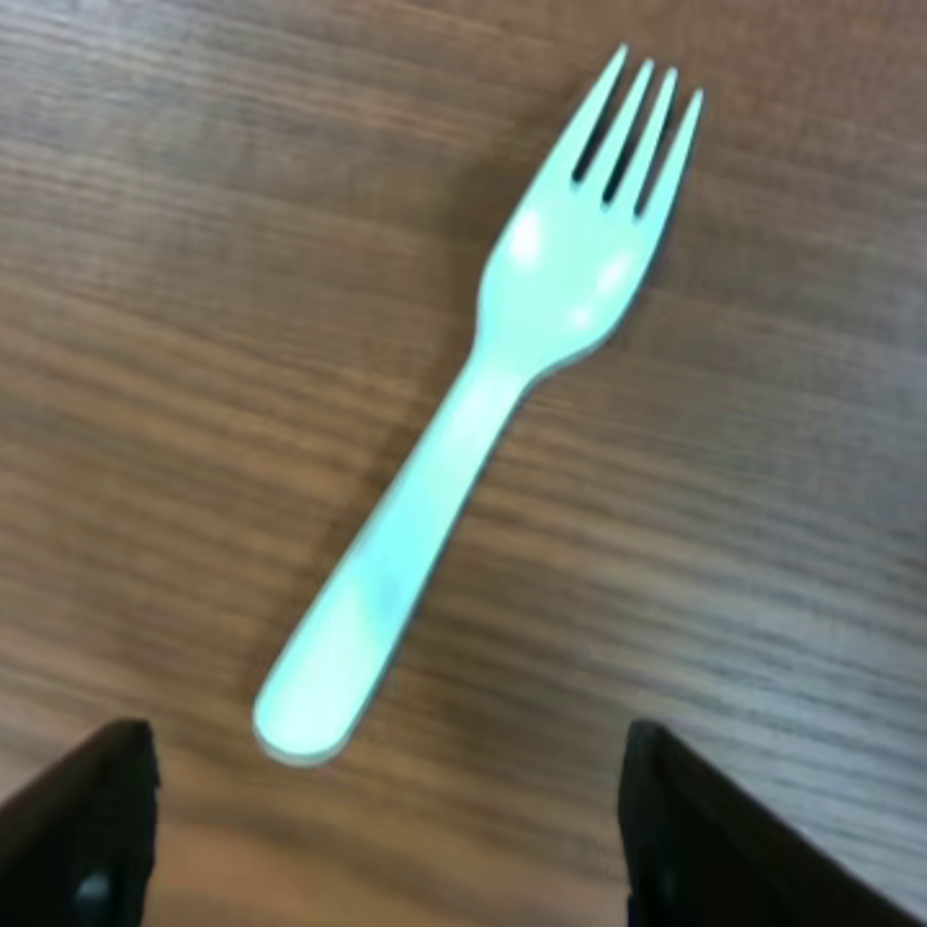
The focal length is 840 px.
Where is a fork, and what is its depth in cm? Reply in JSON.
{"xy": [578, 243], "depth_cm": 14.4}
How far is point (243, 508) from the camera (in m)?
0.172
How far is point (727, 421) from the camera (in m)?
0.165
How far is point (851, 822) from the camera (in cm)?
20.6
